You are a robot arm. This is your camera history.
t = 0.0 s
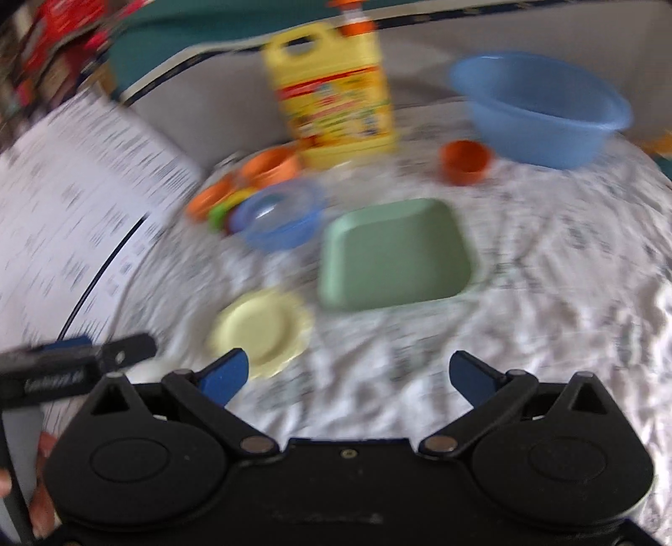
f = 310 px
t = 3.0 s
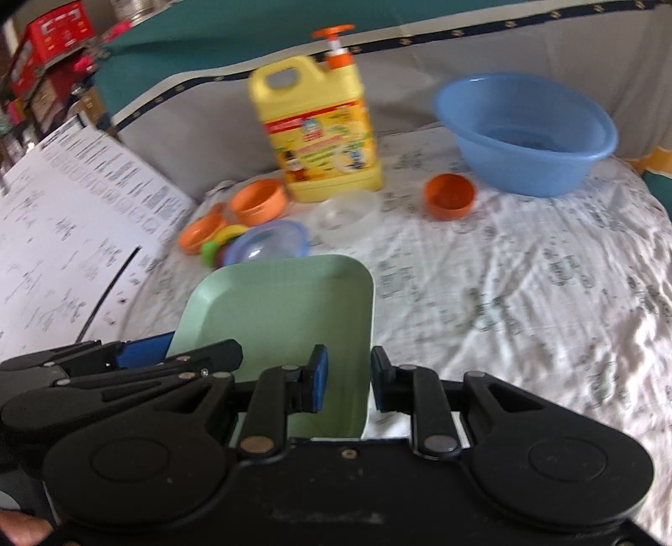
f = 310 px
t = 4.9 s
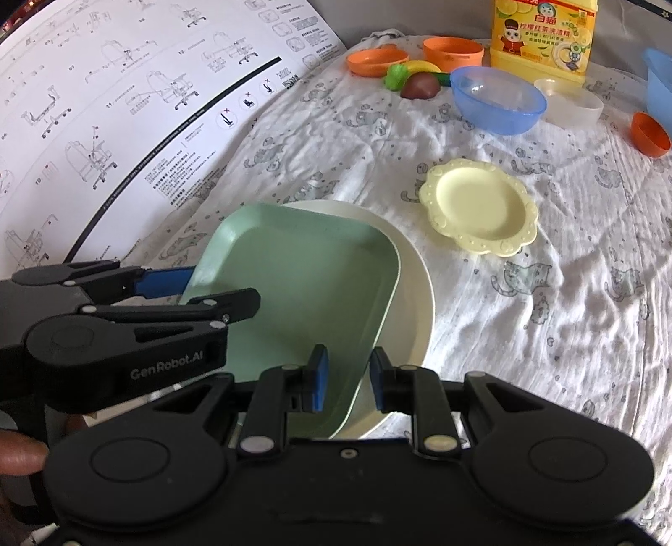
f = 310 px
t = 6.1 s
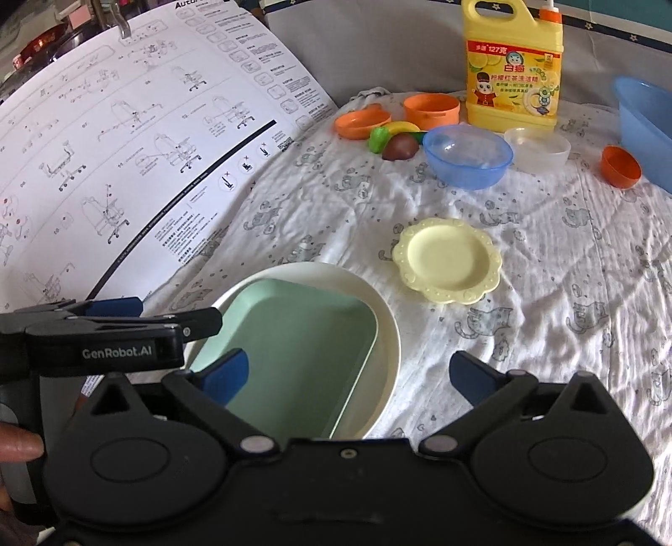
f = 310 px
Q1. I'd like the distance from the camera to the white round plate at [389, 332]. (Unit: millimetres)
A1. 222

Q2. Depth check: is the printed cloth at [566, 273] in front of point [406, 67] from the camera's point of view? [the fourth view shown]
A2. Yep.

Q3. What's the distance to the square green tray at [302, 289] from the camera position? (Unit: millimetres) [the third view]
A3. 184

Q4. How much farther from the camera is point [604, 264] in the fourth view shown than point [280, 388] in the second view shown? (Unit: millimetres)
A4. 154

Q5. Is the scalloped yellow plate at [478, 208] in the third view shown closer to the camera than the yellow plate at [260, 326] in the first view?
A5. Yep.

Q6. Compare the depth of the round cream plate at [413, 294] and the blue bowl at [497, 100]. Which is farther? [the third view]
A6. blue bowl

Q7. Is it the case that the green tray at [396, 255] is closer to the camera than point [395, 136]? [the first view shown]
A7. Yep.

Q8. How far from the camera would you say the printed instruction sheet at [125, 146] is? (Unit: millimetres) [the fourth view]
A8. 357

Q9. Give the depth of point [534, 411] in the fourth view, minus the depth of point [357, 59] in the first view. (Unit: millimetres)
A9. -259

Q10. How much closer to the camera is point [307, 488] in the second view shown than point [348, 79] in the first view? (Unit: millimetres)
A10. 309

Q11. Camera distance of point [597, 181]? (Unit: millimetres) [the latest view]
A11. 303

